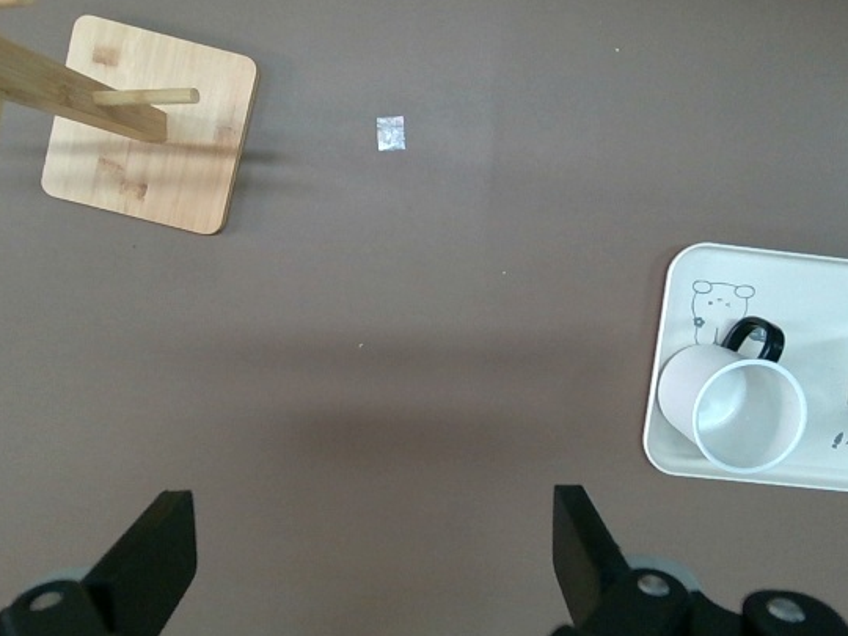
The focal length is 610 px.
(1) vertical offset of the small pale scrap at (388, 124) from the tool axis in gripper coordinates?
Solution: 160mm up.
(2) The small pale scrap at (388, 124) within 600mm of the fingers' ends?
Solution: Yep.
